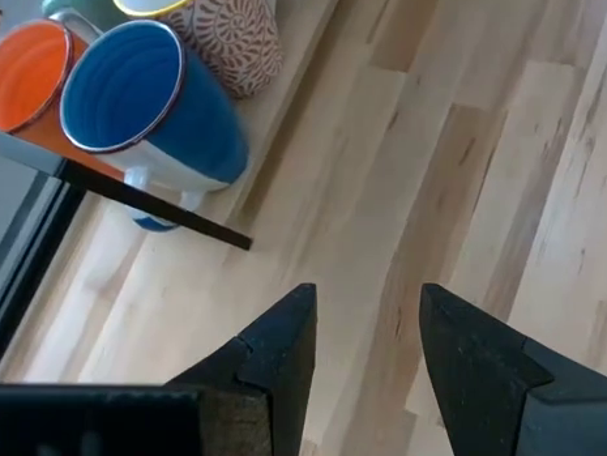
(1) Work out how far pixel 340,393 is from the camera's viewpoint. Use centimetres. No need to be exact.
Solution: 30 cm
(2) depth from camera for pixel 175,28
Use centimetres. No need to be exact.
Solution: 26 cm
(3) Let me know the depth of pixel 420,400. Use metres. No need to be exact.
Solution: 0.28 m
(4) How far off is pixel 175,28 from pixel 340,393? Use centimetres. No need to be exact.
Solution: 26 cm
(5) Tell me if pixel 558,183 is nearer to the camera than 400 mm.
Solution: yes
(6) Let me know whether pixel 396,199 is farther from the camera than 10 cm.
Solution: yes
